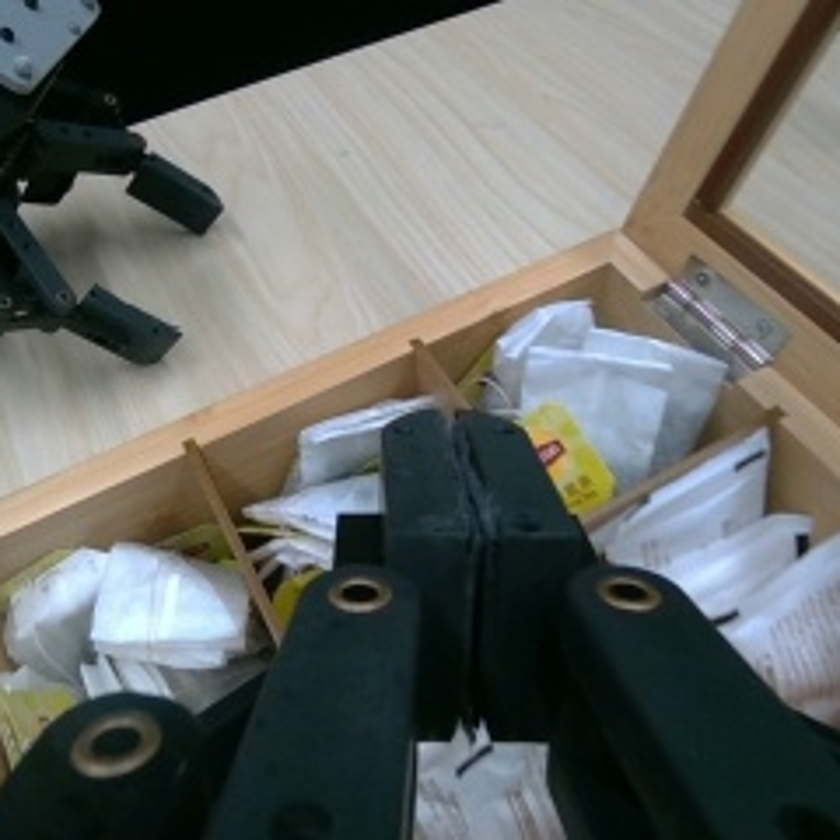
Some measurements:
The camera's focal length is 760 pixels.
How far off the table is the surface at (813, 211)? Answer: It's 0.0 centimeters up.
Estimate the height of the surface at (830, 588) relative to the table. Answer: It's 5.9 centimeters up.
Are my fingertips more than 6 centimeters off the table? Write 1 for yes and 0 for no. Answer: 1.
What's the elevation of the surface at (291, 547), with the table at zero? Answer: It's 5.4 centimeters up.
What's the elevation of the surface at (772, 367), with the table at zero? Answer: It's 7.5 centimeters up.
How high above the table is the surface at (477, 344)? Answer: It's 6.6 centimeters up.
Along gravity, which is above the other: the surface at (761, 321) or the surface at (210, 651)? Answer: The surface at (761, 321) is higher.
